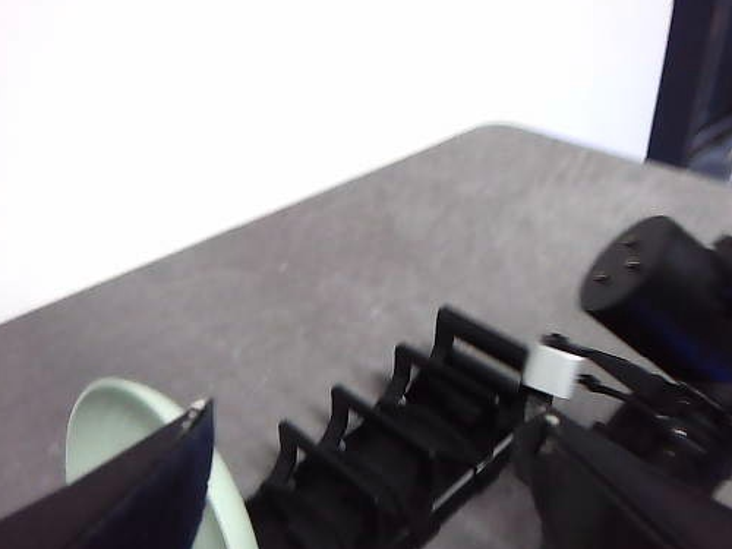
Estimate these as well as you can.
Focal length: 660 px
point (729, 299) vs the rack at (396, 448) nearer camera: Point (729, 299).
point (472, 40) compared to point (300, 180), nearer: Point (300, 180).
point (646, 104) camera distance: 175 cm.
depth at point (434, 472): 47 cm.
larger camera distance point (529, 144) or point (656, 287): Point (529, 144).
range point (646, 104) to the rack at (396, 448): 154 cm.
